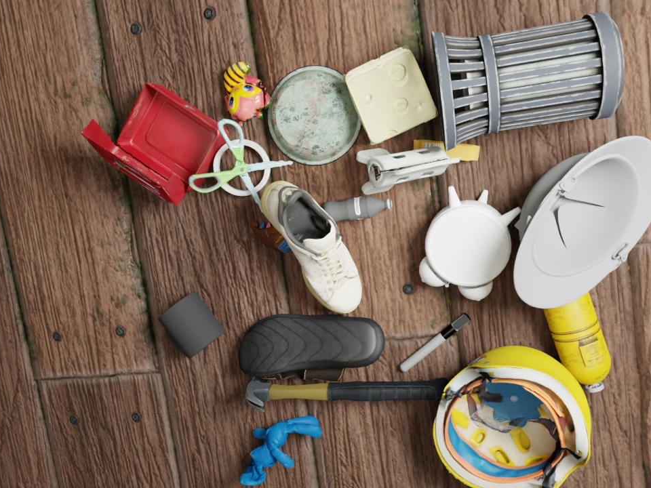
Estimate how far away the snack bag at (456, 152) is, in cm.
95.3
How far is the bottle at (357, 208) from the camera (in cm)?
98.9
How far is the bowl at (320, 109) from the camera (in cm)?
98.0
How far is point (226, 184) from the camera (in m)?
1.016
